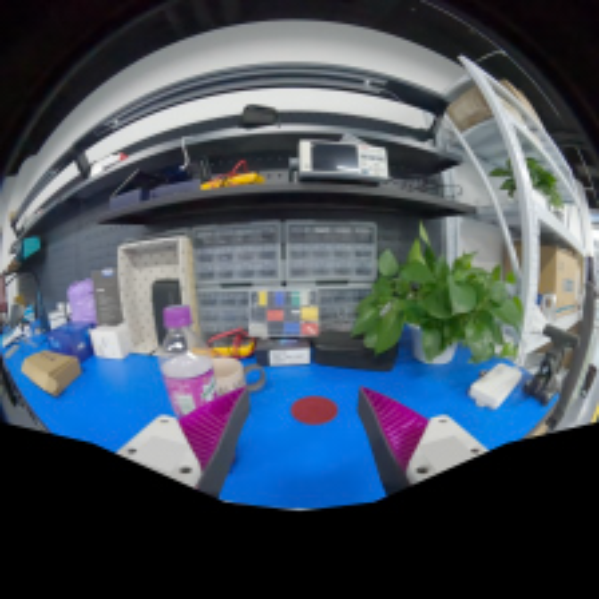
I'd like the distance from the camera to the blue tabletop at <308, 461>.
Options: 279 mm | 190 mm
279 mm

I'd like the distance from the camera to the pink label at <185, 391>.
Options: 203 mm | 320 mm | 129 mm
203 mm

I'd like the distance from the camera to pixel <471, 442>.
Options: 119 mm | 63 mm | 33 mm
63 mm

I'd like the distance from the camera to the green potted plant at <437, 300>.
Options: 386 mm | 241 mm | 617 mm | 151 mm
386 mm

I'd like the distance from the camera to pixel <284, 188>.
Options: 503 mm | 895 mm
503 mm

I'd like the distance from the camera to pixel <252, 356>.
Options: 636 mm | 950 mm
636 mm

